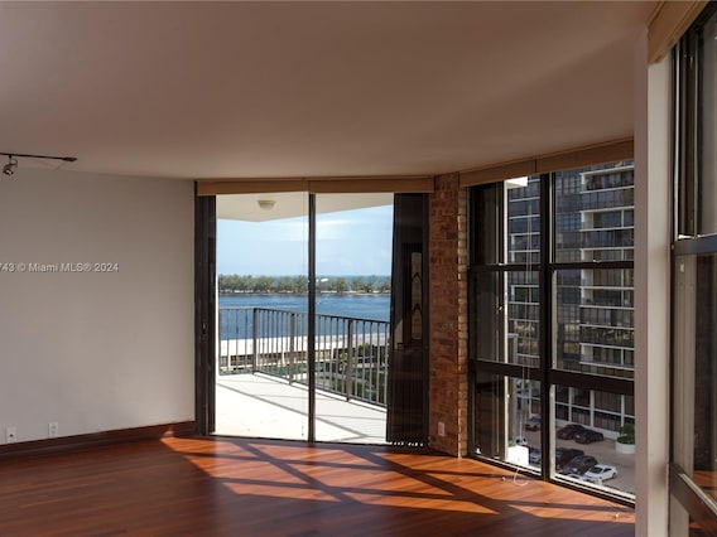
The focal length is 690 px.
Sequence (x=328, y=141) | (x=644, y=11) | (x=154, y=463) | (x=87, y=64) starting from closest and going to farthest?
(x=644, y=11), (x=87, y=64), (x=328, y=141), (x=154, y=463)

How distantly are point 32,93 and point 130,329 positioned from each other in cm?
322

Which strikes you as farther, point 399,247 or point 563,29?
point 399,247

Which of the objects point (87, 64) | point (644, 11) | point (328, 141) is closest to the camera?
point (644, 11)

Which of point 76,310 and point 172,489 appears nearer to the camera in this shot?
point 172,489

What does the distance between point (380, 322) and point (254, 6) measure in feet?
13.5

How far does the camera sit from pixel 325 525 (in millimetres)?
4052

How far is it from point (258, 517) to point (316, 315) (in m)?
2.25

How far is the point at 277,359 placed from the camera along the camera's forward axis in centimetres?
626

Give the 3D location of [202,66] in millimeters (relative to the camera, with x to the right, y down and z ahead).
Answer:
(-621, -807, 2739)

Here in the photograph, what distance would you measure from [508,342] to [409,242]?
1.23 metres

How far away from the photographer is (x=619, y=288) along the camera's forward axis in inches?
174

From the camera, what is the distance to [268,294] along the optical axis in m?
6.21

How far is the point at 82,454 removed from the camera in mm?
5614

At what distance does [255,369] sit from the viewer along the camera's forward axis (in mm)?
6285

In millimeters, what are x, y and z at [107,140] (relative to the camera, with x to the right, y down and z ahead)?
(-1554, -795, 4268)

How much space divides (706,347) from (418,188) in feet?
12.6

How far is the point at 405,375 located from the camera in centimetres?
595

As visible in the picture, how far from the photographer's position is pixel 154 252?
6.15 meters

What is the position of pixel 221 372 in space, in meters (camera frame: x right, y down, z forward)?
(-1.26, 0.96, 6.34)

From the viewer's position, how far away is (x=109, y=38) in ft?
7.87

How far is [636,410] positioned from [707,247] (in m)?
0.68

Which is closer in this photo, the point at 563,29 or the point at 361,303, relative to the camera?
the point at 563,29
